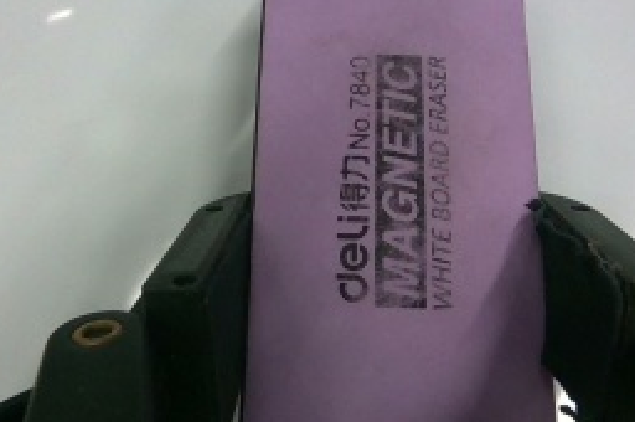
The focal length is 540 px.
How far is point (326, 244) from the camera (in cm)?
8.0
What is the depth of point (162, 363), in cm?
6.7
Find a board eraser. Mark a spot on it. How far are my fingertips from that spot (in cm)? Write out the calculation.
Where the fingertips would meet: pixel (388, 247), depth ≈ 11.2 cm
Board eraser: pixel (400, 405), depth ≈ 7.6 cm
Ahead = object depth - fingertip depth = 7.6 - 11.2 = -3.6 cm
Right of the fingertips ≈ -0.2 cm
Down from the fingertips ≈ 2.0 cm
Distance = √(ahead² + right² + down²) = √((-3.6)² + (-0.2)² + 2.0²) = 4.1 cm
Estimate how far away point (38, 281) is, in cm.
12.1
